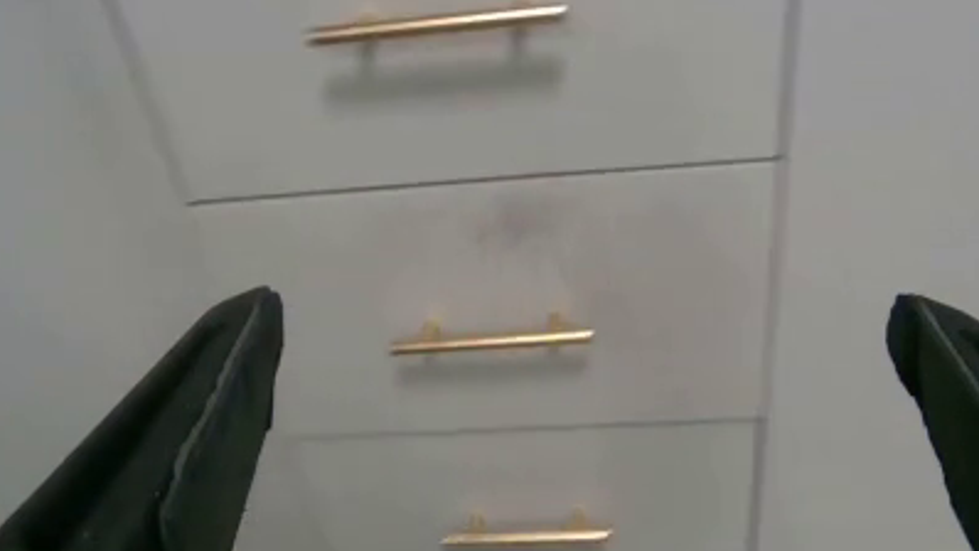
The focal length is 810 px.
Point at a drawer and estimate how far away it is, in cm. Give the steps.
Location: (630, 87)
Opposite edges: (138, 46), (778, 46)
Size in the image = 778 - 138 = 640 px
Physical size ≈ 38.0 cm
Distance = focal length * physical size / size in the image = 810 * 38.0 / 640 = 48.1 cm
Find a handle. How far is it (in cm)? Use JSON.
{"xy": [468, 20], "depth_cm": 45.6}
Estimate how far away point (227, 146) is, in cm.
51.9
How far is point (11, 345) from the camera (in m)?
0.628
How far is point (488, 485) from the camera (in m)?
0.711
